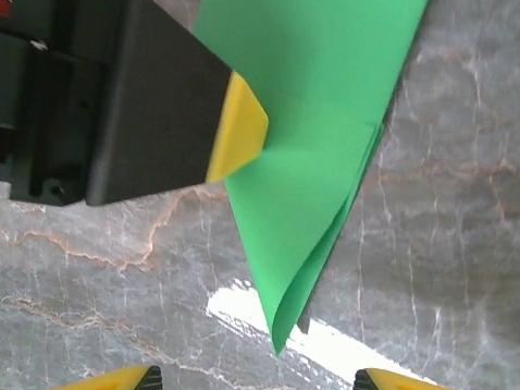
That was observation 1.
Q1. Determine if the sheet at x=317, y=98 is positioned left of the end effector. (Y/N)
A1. N.

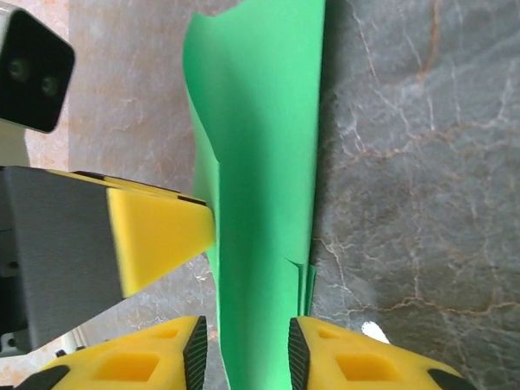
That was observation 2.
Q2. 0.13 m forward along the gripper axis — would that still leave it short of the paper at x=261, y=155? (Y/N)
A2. N.

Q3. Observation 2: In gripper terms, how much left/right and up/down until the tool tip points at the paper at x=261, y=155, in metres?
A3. Right: 0.005 m, up: 0.033 m.

